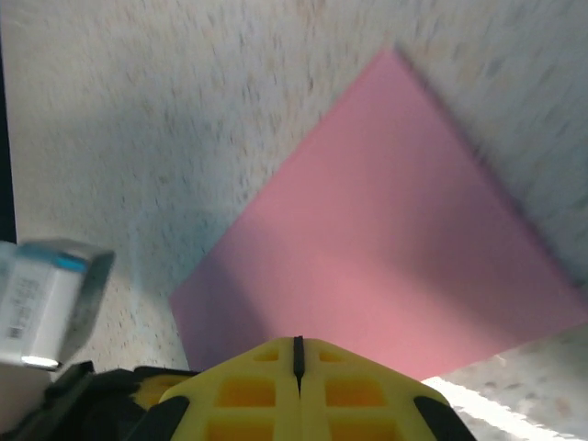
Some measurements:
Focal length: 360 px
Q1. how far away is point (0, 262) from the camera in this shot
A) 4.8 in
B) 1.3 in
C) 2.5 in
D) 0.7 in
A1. A

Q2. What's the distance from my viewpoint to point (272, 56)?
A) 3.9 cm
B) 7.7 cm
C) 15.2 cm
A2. C

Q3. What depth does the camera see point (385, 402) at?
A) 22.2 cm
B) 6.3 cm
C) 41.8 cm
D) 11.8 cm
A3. B

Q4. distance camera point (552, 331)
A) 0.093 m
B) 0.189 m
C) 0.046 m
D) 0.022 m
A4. A

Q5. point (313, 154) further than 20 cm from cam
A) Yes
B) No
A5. B

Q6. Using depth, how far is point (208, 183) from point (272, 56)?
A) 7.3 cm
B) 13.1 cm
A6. A

